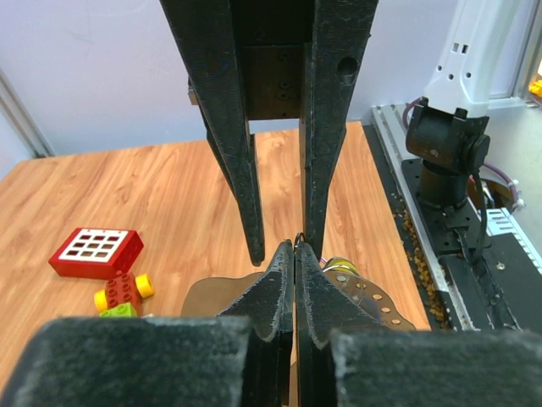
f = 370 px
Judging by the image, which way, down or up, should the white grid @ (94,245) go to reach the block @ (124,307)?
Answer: down
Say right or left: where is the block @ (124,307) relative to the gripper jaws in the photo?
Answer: left
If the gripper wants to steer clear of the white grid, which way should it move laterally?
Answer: right
